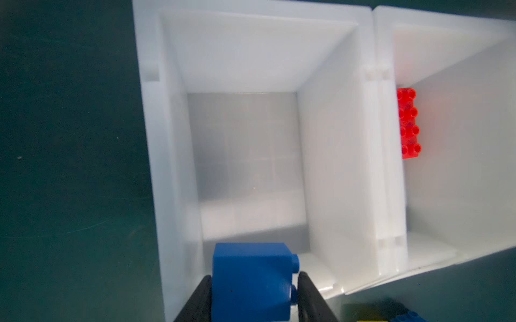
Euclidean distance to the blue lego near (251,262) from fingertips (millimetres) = 20
